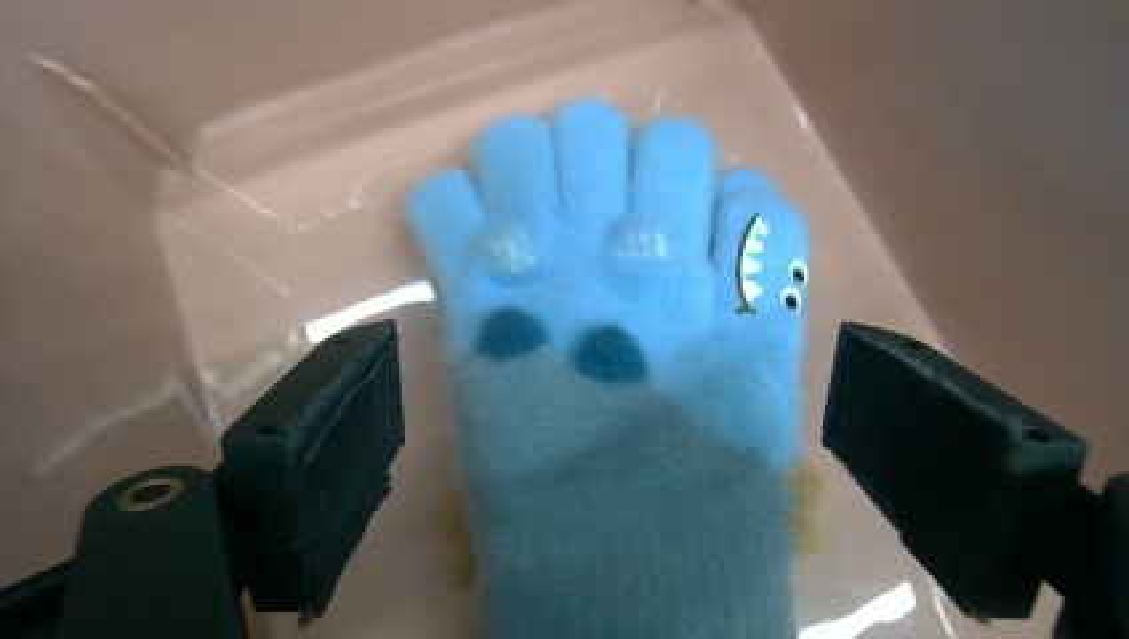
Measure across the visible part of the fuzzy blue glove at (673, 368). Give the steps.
True span ≈ 7.8 cm
Opposite edges: (451, 368), (800, 368)
Span in pixels = 800 - 451 = 349 px
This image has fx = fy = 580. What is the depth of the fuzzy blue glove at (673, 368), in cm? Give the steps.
Depth = focal length × true span / span in pixels = 580 × 7.8 / 349 = 13.0 cm
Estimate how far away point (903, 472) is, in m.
0.08
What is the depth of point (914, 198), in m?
0.15
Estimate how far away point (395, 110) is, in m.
0.16
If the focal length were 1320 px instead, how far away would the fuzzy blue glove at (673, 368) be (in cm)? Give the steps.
Depth = focal length × true span / span in pixels = 1320 × 7.8 / 349 = 29.5 cm
